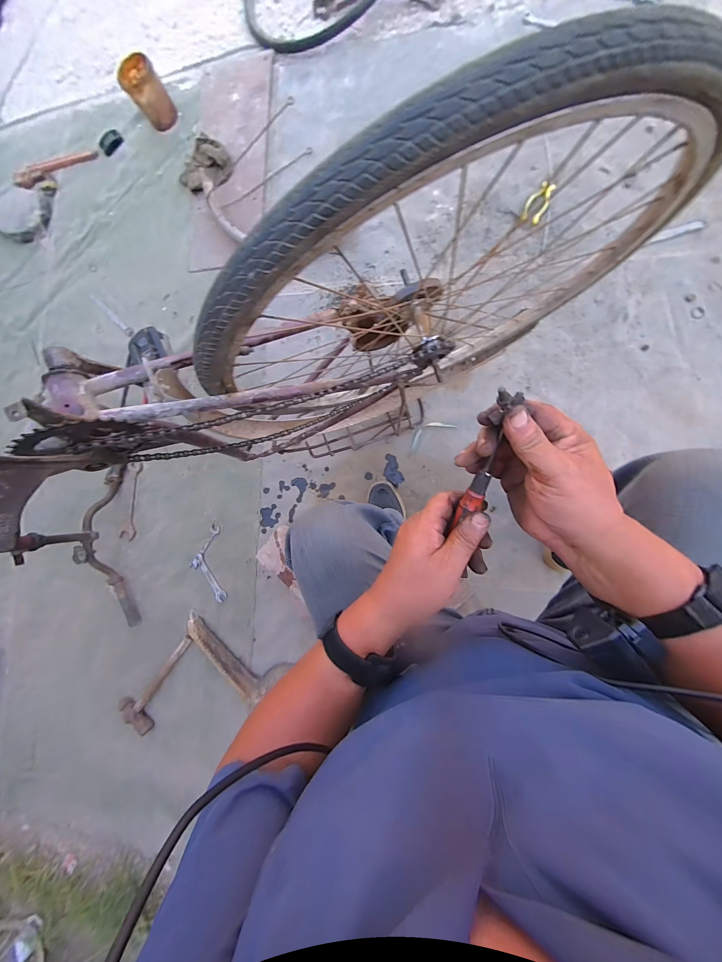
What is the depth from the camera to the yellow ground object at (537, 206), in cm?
85.1
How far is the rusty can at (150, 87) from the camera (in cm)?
99.7
